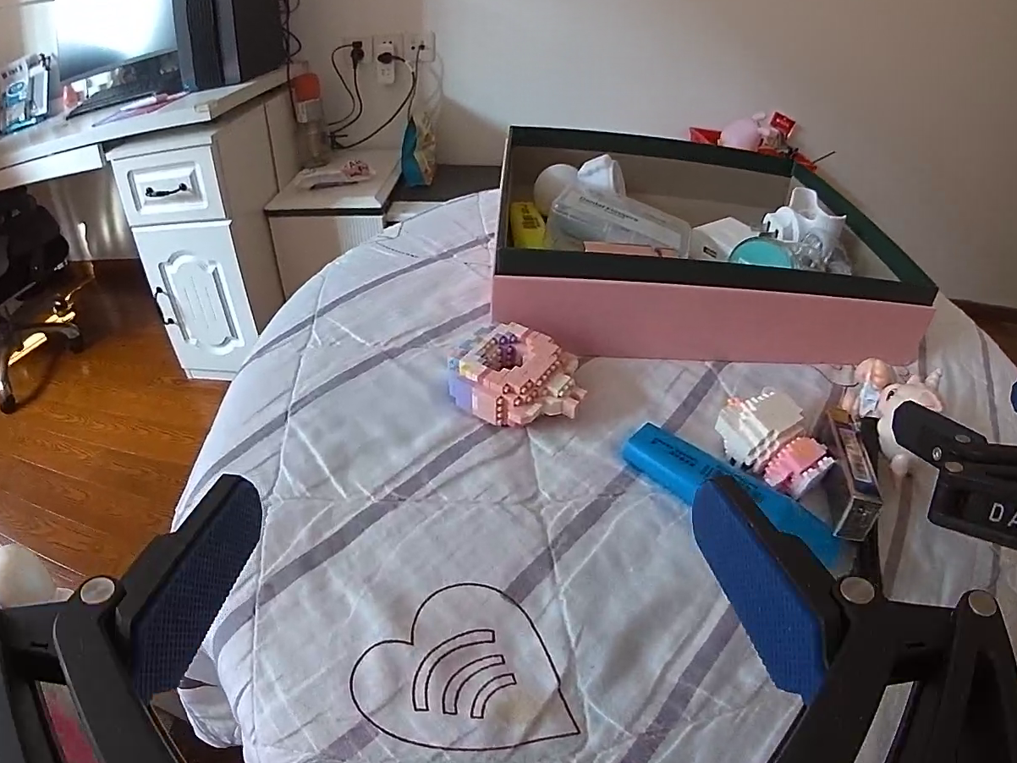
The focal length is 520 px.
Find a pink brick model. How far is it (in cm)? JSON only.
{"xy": [510, 376], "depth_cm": 22.4}
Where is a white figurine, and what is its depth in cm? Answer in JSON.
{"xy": [919, 387], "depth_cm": 17.4}
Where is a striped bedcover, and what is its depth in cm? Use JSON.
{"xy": [477, 647], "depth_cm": 14.6}
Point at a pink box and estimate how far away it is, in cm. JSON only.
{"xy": [604, 304], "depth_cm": 25.5}
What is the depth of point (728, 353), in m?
0.27
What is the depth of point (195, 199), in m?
0.98
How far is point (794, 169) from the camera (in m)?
0.41
